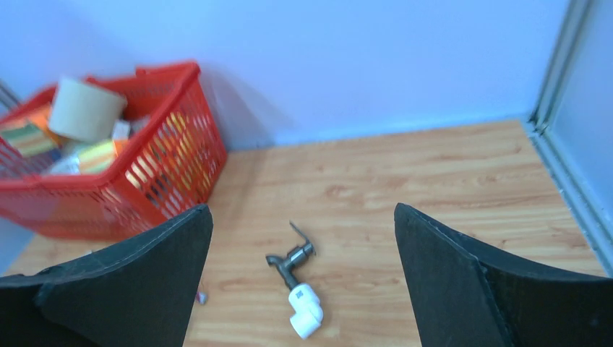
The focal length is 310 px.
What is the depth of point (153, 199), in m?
0.52
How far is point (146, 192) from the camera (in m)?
0.49
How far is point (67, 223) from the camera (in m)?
0.59
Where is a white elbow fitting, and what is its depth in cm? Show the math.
Pixel: (305, 321)
Edge pixels: (291, 291), (316, 328)
Size in pixels = sqrt((316 - 291)^2 + (328 - 291)^2) = 45 px
Real size ≈ 5.9 cm
Depth = focal length * real size / size in pixels = 310 * 5.9 / 45 = 40.6 cm
